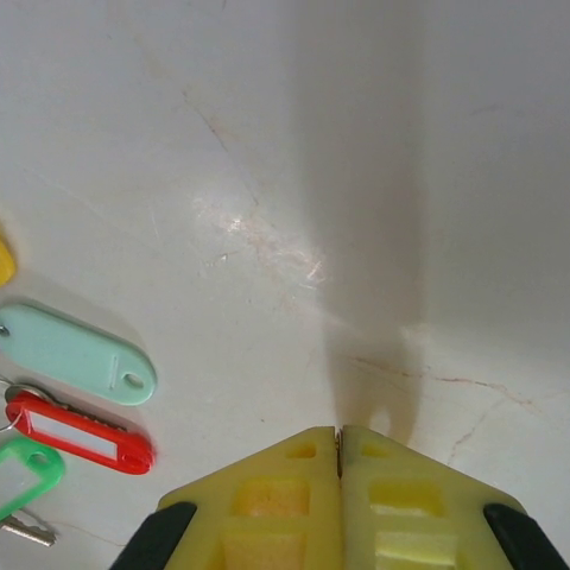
(1) Give the horizontal offset in the image from the fingertips to the red tag at column 46, row 422. [cm] Tell me briefly.
Solution: 9.1 cm to the left, roughly.
(2) Relative to my fingertips, how far to the side is the green tag at column 25, row 468? [cm] Tell me briefly.
Solution: Just about 10.9 cm to the left.
(3) How far should the end effector advance along its axis to be level with the red tag at column 46, row 422? [cm] Tell me briefly.
Solution: Around 4.0 cm forward.
